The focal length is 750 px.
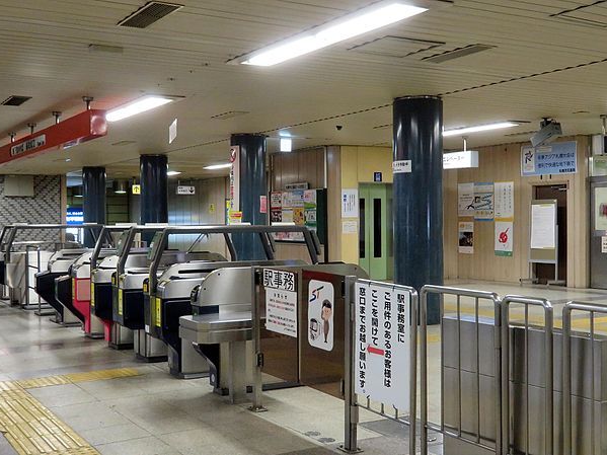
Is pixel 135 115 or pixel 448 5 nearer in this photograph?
pixel 448 5

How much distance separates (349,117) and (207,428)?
7.06 metres

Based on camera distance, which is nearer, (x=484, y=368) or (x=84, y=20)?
(x=484, y=368)

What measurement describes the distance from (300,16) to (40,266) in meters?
7.67

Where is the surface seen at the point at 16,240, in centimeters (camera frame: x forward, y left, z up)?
(2435, 920, -42)

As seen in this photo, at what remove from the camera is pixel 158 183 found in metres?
18.0

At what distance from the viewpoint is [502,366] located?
3.66 metres

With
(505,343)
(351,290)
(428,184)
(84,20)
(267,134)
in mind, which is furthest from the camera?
(267,134)

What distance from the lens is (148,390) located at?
6.35m

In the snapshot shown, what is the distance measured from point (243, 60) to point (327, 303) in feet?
10.6

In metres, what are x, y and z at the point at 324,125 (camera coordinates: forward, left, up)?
(12.42, -0.35, 1.69)

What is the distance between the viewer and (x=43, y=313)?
11380mm

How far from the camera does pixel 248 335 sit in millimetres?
5746

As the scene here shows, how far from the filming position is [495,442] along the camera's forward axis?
374 cm

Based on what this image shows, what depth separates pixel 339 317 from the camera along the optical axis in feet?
15.7

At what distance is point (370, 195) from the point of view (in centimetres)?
1606

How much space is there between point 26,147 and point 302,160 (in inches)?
270

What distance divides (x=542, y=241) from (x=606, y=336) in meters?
11.7

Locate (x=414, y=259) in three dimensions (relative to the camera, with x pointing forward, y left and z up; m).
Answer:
(9.36, -1.39, -0.40)

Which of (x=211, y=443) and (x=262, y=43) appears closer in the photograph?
(x=211, y=443)

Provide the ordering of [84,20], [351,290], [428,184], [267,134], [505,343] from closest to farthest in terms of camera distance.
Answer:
[505,343] → [351,290] → [84,20] → [428,184] → [267,134]

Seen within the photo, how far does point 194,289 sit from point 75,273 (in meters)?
3.37

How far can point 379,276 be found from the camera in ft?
53.1
